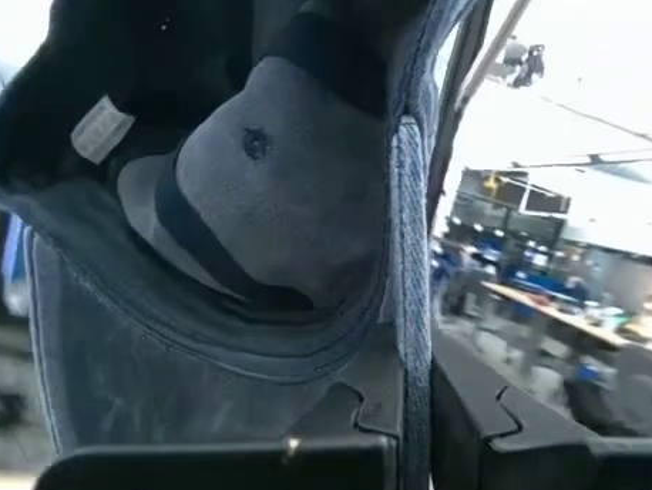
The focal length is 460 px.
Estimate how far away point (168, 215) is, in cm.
17.1
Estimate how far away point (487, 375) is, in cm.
7.8
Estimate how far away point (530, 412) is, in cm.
6.5
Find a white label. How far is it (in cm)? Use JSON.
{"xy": [101, 133], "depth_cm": 18.9}
